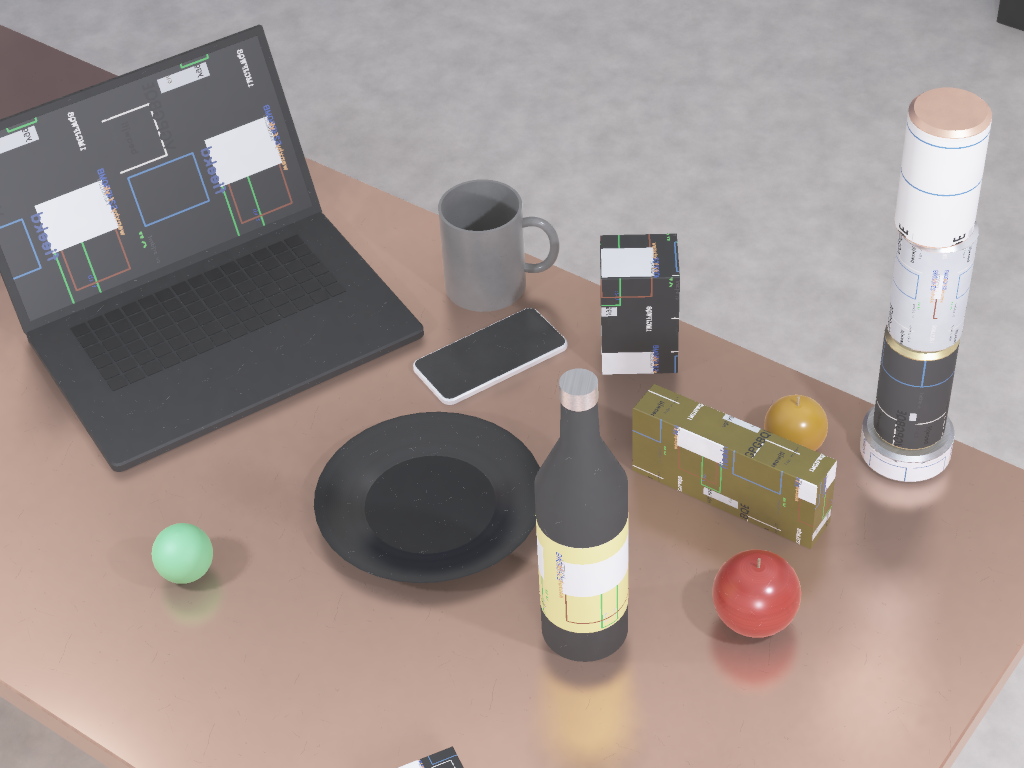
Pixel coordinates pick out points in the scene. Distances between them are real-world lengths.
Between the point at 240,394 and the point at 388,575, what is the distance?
28.9 cm

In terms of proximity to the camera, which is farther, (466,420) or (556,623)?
(466,420)

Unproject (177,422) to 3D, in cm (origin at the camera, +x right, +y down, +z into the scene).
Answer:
(-32.6, 3.8, 186.4)

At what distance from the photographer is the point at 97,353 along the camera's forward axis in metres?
1.939

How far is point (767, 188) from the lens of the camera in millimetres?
3395

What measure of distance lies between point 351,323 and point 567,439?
1.695 feet

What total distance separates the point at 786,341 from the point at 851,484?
52.88 inches

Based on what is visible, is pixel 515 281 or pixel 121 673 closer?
pixel 121 673

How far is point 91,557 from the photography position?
5.775 feet

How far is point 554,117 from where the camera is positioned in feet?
11.720

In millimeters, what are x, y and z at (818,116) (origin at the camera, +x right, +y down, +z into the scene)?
(568, -495, 3540)

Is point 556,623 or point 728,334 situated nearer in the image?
point 556,623

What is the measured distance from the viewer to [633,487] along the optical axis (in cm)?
179.4

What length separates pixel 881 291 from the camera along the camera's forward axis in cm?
318.8

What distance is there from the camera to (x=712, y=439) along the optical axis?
1.717 meters

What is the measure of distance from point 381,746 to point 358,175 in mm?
2002

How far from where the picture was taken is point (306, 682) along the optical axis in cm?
164.8
